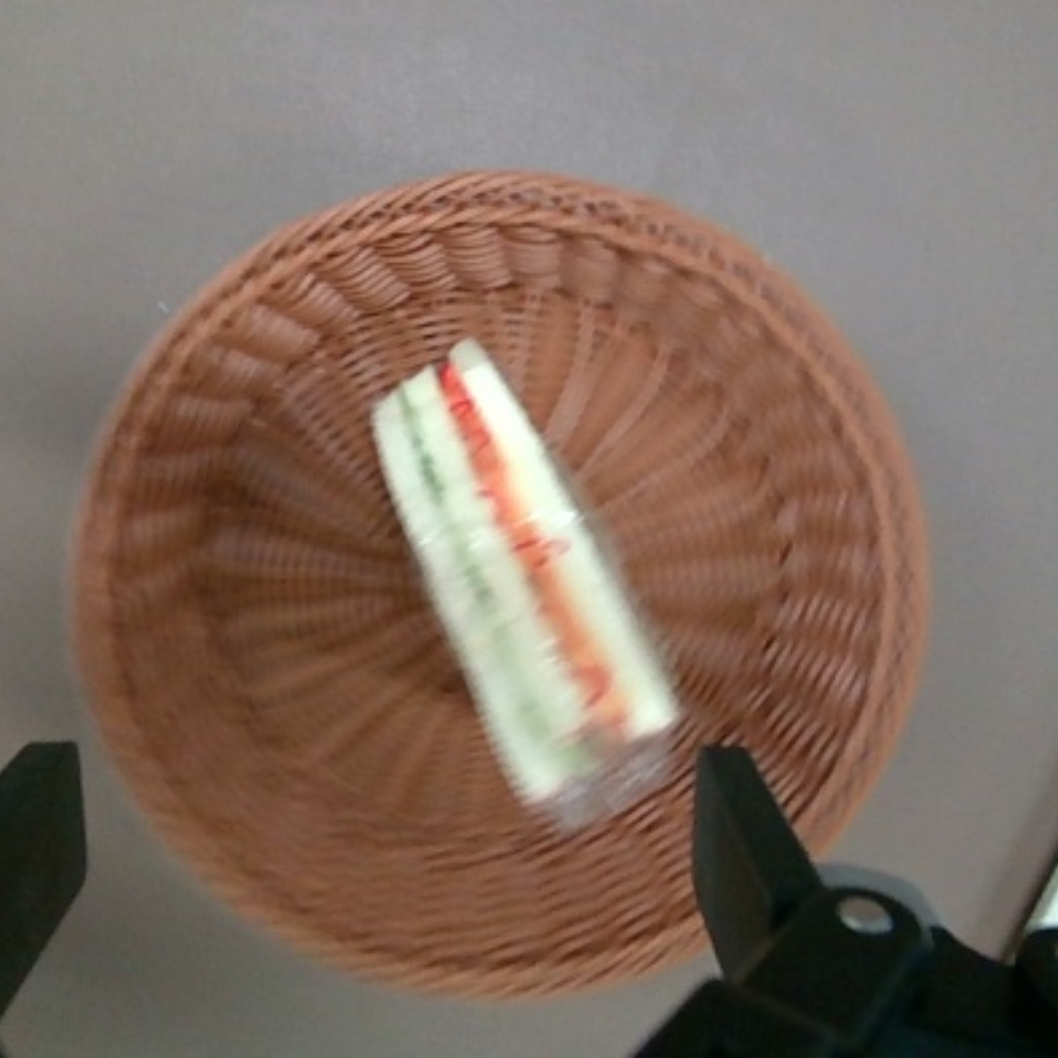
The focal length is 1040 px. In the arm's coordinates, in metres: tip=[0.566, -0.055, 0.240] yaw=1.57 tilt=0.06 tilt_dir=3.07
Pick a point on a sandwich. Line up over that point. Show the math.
Sandwich: at (518, 577)
Spot straight below the gripper: (429, 543)
Offset right in the picture: about 0.027 m
Offset up in the picture: about -0.007 m
Picture right, in the arm's axes = (cos(yaw), sin(yaw)) = (cos(1.57), sin(1.57)) = (0.001, 1.000)
Picture up, in the arm's axes = (-sin(yaw), cos(yaw)) = (-1.000, 0.001)
Move = offset right * picture right + offset up * picture up = 0.027 * (0.001, 1.000) + (-0.007) * (-1.000, 0.001) = (0.007, 0.027) m
Target = tip + move = (0.566, -0.055) + (0.007, 0.027) = (0.573, -0.028) m
Distance to move = sqrt(0.007^2 + 0.027^2) = 0.028 m
Lined up before the move (within 0.02 m)? 0.028 >= 0.02, so no
